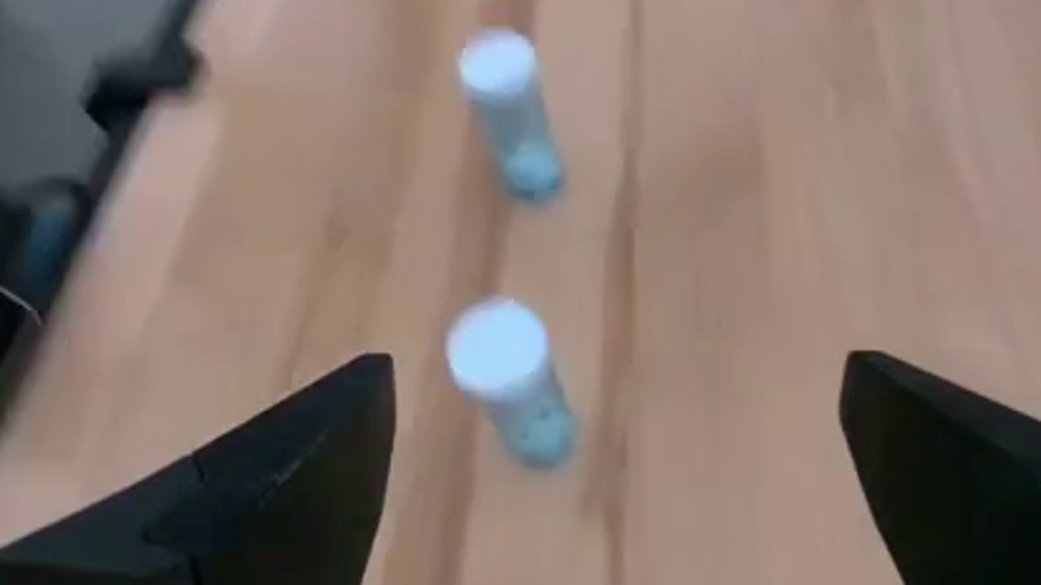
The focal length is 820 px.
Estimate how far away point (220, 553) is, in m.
0.061
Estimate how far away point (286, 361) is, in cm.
29.2
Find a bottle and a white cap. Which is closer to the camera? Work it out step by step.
Bottle: at (497, 64), depth: about 26.7 cm
White cap: at (497, 349), depth: about 20.9 cm
Compare the depths: 20.9 < 26.7
Closer to the camera: white cap
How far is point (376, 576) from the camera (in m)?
0.243
